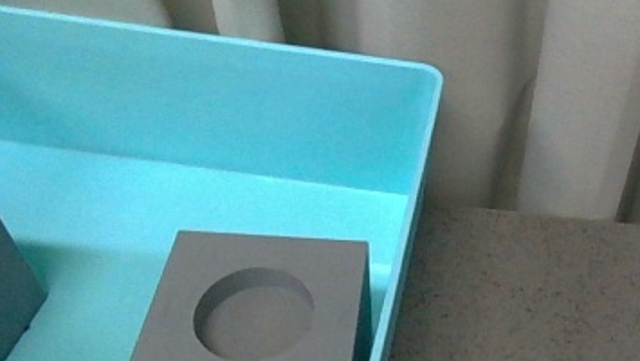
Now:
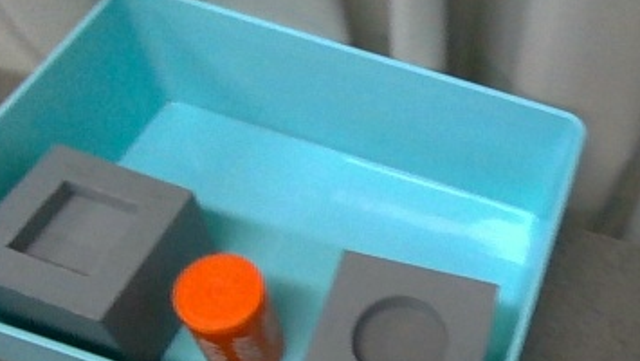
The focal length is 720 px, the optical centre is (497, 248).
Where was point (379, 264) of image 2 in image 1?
[222, 239]
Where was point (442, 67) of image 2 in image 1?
[275, 41]
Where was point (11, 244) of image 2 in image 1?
out of view
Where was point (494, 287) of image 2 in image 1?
[363, 245]
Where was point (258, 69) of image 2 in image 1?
[70, 78]
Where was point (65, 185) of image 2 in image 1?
out of view
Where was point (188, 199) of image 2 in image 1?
out of view
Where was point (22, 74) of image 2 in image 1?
out of view
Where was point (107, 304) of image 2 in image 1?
out of view
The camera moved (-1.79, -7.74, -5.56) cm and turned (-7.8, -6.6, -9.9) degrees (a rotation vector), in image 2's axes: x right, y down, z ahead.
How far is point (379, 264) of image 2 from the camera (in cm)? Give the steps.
Same point in image 1: (222, 239)
Lens distortion: small
Corrected for the turn = (222, 239) rotated by (7.8, 6.6, 9.9) degrees = (324, 103)
Disparity in y = 103 - 264 = -161 px
Pixels from centre = 103 - 248 = -145 px
Depth = (focal length * move down - pixels from centre * move ahead) / disparity = (720 * (-7.74) - (-145) * (-5.56)) / (-161) = (-5572.8 - 806.2) / (-161) = -6379 / (-161) = 39.6 cm
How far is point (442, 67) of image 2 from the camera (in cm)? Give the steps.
Same point in image 1: (275, 41)
Lens distortion: small
Corrected for the turn = (275, 41) rotated by (7.8, 6.6, 9.9) degrees = (402, -92)
Disparity in y = -92 - 67 = -159 px
Pixels from centre = -92 - 248 = -340 px
Depth = (focal length * move down - pixels from centre * move ahead) / disparity = (720 * (-7.74) - (-340) * (-5.56)) / (-159) = (-5572.8 - 1890.4) / (-159) = -7463.2 / (-159) = 46.9 cm
